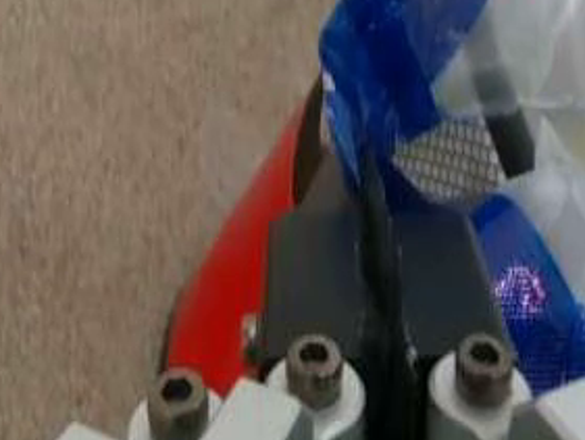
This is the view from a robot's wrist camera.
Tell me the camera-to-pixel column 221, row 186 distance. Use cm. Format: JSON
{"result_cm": 45.3}

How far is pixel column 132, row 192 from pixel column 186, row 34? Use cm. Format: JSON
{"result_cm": 10.9}

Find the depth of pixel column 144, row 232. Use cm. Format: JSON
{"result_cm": 41.0}

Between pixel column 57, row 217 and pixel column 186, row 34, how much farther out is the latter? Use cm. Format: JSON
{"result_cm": 9.6}

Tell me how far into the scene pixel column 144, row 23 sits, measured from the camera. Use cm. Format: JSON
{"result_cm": 45.7}

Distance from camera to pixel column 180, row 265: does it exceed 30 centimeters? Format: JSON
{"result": true}

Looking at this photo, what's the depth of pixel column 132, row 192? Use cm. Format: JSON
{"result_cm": 41.3}

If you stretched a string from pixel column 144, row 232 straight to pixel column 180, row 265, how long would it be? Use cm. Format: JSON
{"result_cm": 2.6}

